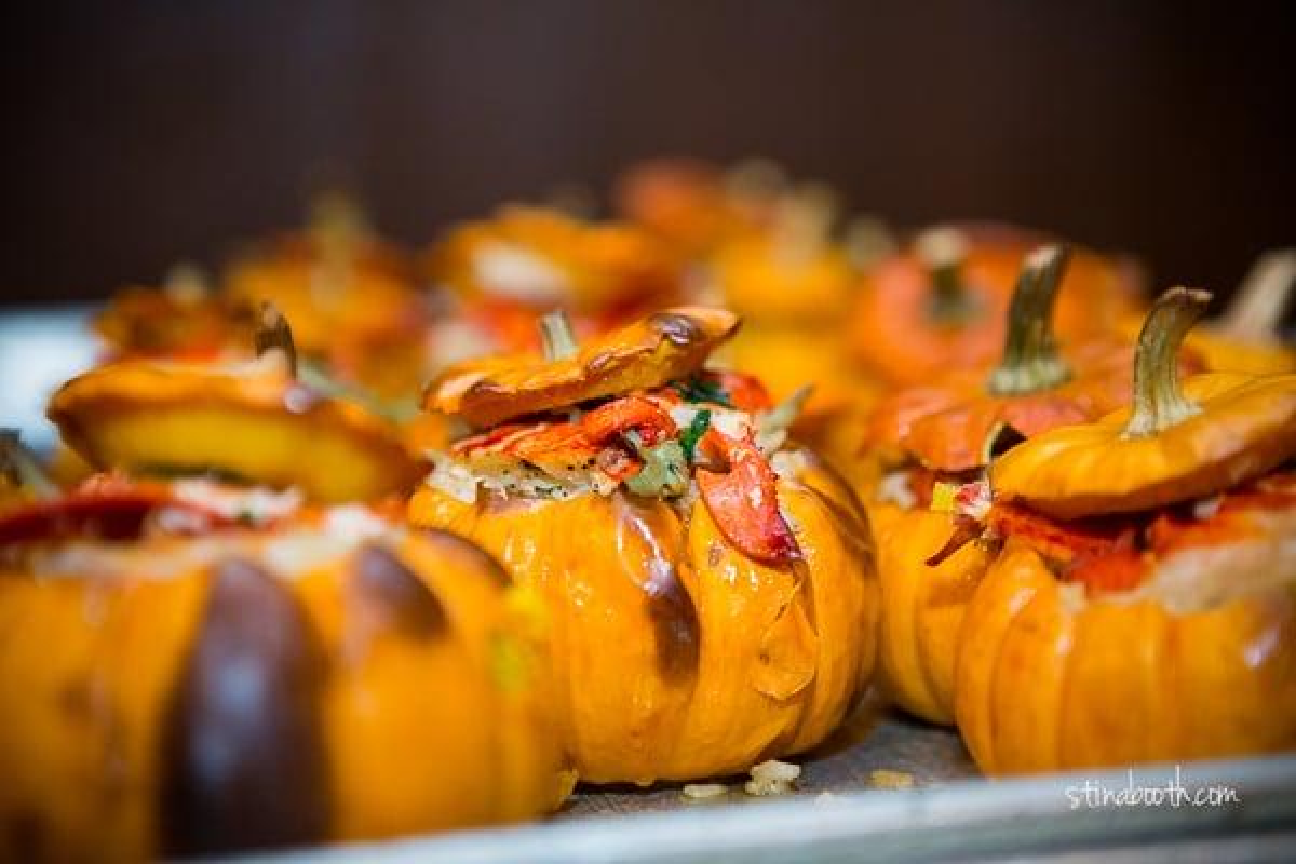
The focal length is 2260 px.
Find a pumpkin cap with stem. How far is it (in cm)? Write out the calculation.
Pixel: (1163, 363)
Edges: (1145, 437), (1180, 288)
Span in the image = √((1180 - 1145)² + (437 - 288)²) = 153 px
Physical span ≈ 2.7 cm
Distance = focal length · physical span / span in the image = 2260 · 2.7 / 153 = 39.9 cm
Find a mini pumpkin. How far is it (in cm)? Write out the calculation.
Pixel: (666, 551)
Edges: (532, 361), (808, 746)
Span in the image = √((808 - 532)² + (746 - 361)²) = 474 px
Physical span ≈ 8.9 cm
Distance = focal length · physical span / span in the image = 2260 · 8.9 / 474 = 42.4 cm
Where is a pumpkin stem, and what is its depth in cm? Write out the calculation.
Pixel: (1033, 327)
Edges: (1020, 394), (1048, 247)
Span in the image = √((1048 - 1020)² + (394 - 247)²) = 150 px
Physical span ≈ 3.1 cm
Distance = focal length · physical span / span in the image = 2260 · 3.1 / 150 = 46.7 cm
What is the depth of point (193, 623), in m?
0.360
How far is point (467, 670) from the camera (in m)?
0.373
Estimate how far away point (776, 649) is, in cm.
42.2
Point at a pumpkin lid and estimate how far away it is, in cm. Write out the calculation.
Pixel: (234, 424)
Edges: (52, 398), (415, 463)
Span in the image = √((415 - 52)² + (463 - 398)²) = 369 px
Physical span ≈ 6.4 cm
Distance = focal length · physical span / span in the image = 2260 · 6.4 / 369 = 39.2 cm
